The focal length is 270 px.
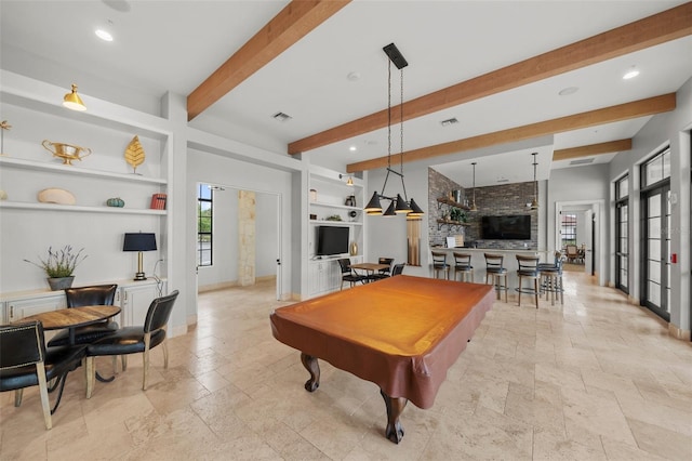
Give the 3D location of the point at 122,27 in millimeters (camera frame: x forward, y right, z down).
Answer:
(2605, -2167, -1967)

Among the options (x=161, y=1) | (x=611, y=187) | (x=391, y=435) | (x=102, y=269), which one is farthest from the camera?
(x=611, y=187)

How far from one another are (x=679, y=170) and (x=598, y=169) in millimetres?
4707

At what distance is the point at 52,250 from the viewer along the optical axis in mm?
3125

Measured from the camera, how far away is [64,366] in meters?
2.24

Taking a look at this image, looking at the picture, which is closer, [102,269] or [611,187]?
[102,269]

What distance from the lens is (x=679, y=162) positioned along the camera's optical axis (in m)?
3.69

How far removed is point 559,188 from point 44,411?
11.0 m

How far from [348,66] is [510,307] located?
5172 millimetres

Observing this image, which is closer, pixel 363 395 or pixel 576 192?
pixel 363 395

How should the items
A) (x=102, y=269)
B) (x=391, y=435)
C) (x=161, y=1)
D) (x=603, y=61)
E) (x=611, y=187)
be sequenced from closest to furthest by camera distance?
1. (x=391, y=435)
2. (x=161, y=1)
3. (x=603, y=61)
4. (x=102, y=269)
5. (x=611, y=187)

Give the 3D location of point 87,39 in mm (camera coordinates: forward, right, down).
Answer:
(2762, -2664, -1963)

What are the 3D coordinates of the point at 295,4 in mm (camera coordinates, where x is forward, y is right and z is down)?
(2221, -416, -1865)

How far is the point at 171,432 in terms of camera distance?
202cm

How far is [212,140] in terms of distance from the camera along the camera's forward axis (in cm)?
432

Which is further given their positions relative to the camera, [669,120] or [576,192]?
[576,192]

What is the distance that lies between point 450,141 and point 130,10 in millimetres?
5282

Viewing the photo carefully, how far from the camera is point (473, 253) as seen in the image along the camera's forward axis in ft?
21.3

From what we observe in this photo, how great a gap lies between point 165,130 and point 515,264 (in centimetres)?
713

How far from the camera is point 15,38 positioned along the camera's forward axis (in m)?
2.74

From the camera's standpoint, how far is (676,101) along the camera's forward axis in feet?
12.3

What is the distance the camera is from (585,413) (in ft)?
7.24

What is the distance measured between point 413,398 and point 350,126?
14.3 ft
